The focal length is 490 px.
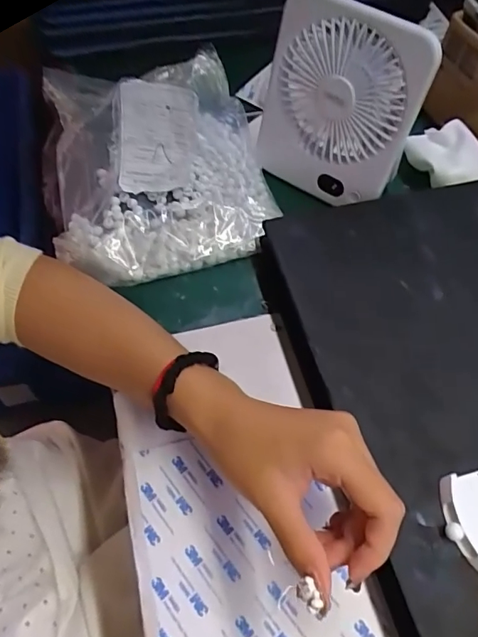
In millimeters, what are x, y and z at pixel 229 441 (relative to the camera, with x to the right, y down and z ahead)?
(-5, 70, 277)

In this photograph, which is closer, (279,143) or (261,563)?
(261,563)

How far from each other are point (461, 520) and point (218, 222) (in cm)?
29.3

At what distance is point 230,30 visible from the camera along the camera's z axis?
0.58m

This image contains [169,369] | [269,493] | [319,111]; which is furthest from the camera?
[319,111]

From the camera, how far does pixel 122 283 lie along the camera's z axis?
42.3 centimetres

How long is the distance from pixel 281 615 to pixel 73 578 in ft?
0.76

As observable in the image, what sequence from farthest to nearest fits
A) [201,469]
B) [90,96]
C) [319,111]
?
1. [90,96]
2. [319,111]
3. [201,469]

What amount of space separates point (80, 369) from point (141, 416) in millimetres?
58

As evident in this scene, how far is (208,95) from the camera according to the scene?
0.50m

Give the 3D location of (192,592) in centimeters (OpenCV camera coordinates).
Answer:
(-2.9, 17.3, 30.7)

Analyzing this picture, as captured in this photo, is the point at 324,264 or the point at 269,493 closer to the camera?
the point at 269,493

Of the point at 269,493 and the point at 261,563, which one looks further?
the point at 261,563

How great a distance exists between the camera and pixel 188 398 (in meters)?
0.30

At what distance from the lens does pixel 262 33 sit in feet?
1.93

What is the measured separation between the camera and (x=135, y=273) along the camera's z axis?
0.42m

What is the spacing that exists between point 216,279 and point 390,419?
0.19 meters

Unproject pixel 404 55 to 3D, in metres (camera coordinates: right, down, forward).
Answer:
(0.125, -0.199, 0.369)

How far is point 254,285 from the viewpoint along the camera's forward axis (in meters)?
0.43

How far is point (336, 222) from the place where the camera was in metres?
0.43

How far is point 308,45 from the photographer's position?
417mm

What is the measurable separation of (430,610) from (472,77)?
1.517ft

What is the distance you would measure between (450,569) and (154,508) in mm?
187
